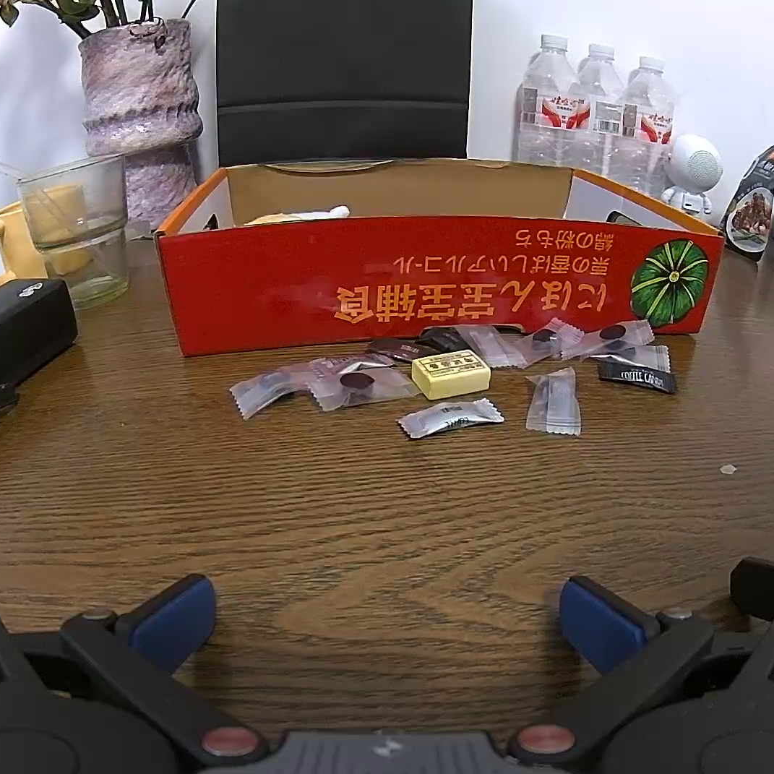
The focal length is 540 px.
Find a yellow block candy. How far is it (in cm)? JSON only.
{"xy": [449, 373], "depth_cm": 24.0}
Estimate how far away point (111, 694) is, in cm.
7.0
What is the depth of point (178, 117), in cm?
45.3
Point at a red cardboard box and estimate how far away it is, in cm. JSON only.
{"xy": [438, 290], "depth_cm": 27.2}
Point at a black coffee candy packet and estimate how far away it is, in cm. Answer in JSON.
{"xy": [638, 382], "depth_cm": 25.6}
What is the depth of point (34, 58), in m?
0.435
